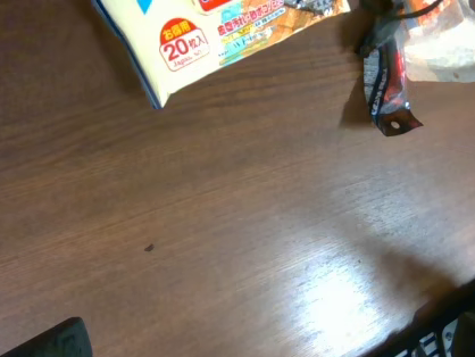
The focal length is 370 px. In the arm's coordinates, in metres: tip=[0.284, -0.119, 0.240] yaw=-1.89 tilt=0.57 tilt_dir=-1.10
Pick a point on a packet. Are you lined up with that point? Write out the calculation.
Packet: at (185, 38)
Spot straight below the gripper: (153, 226)
Gap right in the image ~ 0.022 m
Gap up in the image ~ 0.155 m
Image right, in the arm's axes = (cos(yaw), sin(yaw)) = (cos(-1.89), sin(-1.89)) = (-0.314, -0.949)
Image up, in the arm's axes = (-sin(yaw), cos(yaw)) = (0.949, -0.314)
Move = gap right * image right + gap up * image up = 0.022 * (-0.314, -0.949) + 0.155 * (0.949, -0.314) = (0.140, -0.070) m
Target = tip + move = (0.284, -0.119) + (0.140, -0.070) = (0.424, -0.189) m
Length of the move = sqrt(0.140**2 + (-0.070)**2) = 0.157 m
Lined up (within 0.02 m)? 0.157 >= 0.02, so no
